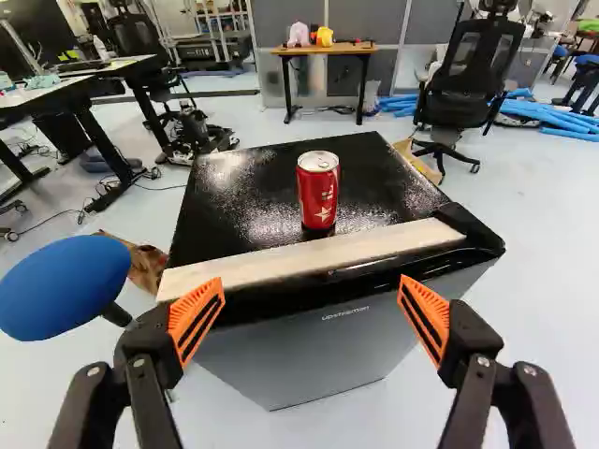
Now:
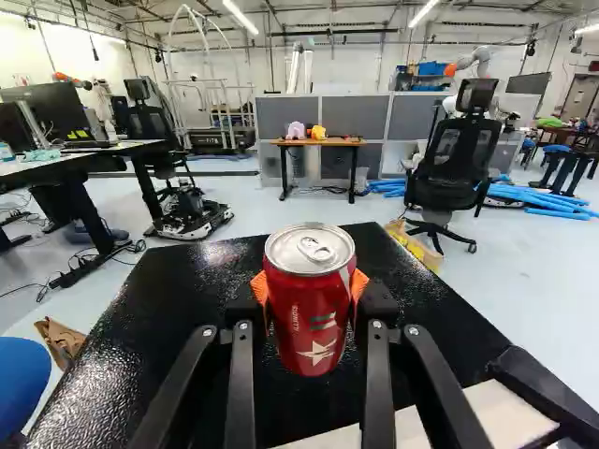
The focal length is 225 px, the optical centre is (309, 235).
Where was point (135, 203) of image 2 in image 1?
[135, 131]
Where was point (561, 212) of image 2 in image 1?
[575, 133]
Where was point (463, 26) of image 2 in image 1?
out of view
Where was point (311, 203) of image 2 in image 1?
[317, 126]
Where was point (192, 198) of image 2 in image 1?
[196, 122]
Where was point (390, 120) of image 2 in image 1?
[409, 18]
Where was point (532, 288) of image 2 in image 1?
[522, 205]
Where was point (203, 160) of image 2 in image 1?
[196, 78]
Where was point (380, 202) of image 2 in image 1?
[389, 122]
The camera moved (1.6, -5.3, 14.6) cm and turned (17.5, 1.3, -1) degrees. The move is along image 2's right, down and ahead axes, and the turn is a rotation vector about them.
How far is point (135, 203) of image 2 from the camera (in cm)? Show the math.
Match in image 1: (135, 131)
Lens distortion: small
Without the rotation = (135, 131) rotated by (-17.5, -1.3, 1) degrees = (144, 202)
Parallax in x = 144 - 135 = 9 px, too small to triangulate
Depth ≈ 292.3 cm
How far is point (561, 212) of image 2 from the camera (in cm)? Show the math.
Match in image 1: (575, 133)
Lens distortion: too large to triangulate
Depth ≈ 235.6 cm
